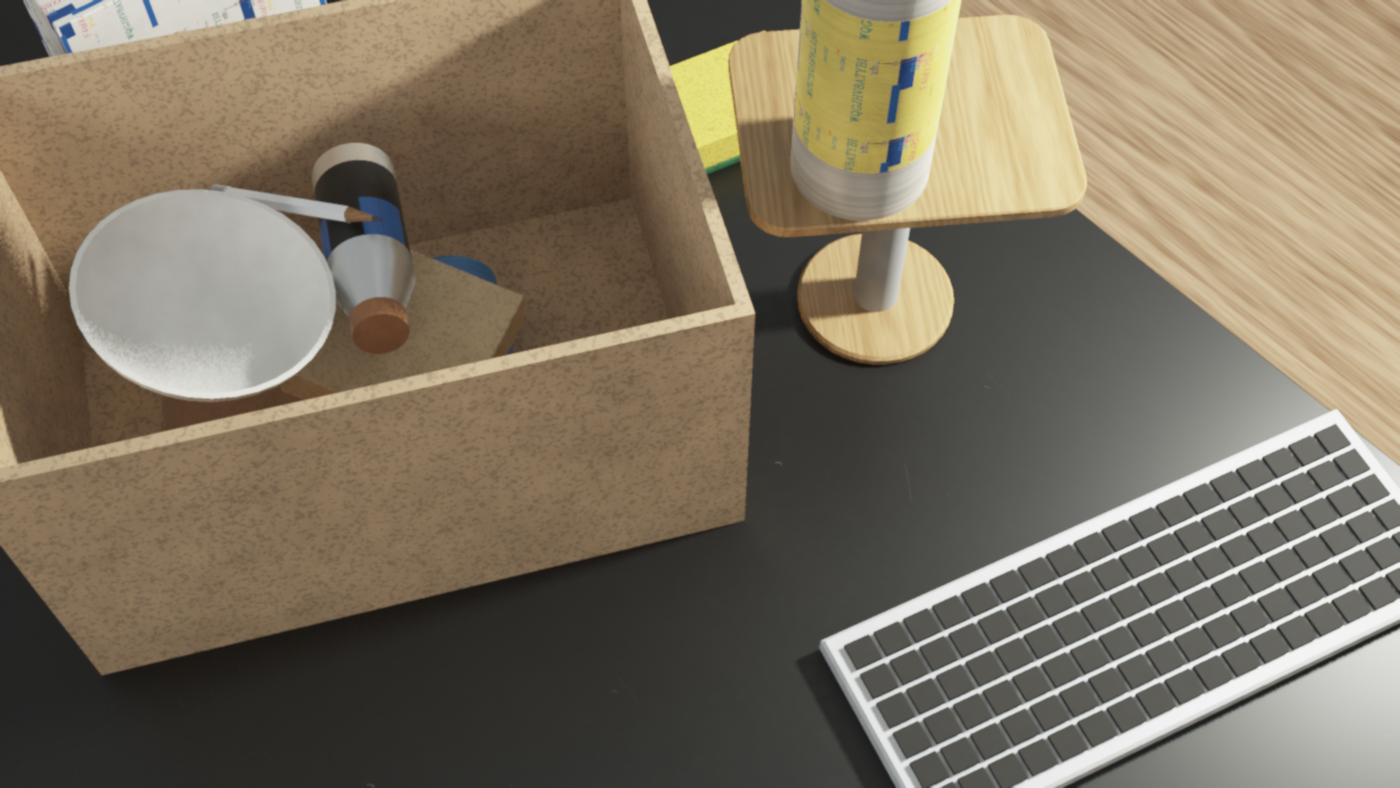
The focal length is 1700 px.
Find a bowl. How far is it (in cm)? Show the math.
Position in the image: (202, 295)
Edges: (71, 269), (332, 321)
Size in pixels = sqrt((332 - 71)^2 + (321 - 269)^2) = 266 px
Physical size: about 13.3 cm
Distance = focal length * physical size / size in pixels = 1700 * 13.3 / 266 = 85.0 cm
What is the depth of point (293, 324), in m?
0.918
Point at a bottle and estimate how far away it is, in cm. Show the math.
Position in the image: (366, 246)
Edges: (324, 256), (407, 240)
Size in pixels = sqrt((407 - 324)^2 + (256 - 240)^2) = 85 px
Physical size: about 4.5 cm
Distance = focal length * physical size / size in pixels = 1700 * 4.5 / 85 = 90.0 cm
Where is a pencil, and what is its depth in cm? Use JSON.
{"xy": [301, 205], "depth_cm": 93.1}
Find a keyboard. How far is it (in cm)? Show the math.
Position in the image: (1132, 619)
Edges: (1088, 521), (1180, 728)
Size in pixels = sqrt((1180 - 1088)^2 + (728 - 521)^2) = 227 px
Physical size: about 13.1 cm
Distance = focal length * physical size / size in pixels = 1700 * 13.1 / 227 = 98.1 cm
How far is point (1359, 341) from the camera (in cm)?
186.0
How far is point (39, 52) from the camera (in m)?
1.217
